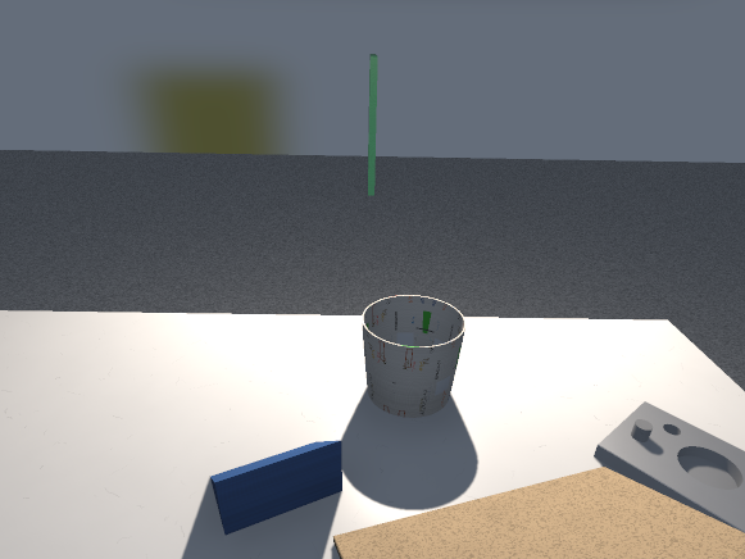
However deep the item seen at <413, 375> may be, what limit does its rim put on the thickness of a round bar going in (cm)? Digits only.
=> 7.2
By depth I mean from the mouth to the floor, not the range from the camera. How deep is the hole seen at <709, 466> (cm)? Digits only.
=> 0.9
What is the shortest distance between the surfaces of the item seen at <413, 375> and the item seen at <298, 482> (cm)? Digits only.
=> 5.6
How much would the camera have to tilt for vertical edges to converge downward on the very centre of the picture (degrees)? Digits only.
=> 64
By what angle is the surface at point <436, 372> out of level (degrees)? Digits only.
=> 85
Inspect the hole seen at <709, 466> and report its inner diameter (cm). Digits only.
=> 3.5
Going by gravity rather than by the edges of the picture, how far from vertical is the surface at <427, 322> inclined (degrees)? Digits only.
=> 4
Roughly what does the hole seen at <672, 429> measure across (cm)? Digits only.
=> 1.1
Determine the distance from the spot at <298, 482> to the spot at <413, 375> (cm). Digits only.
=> 10.4
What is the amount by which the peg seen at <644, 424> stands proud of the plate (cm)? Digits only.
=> 1.0
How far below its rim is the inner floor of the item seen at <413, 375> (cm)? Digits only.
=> 5.8
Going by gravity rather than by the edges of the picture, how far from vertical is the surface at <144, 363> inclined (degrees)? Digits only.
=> 90
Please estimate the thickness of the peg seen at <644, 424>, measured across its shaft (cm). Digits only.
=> 1.1
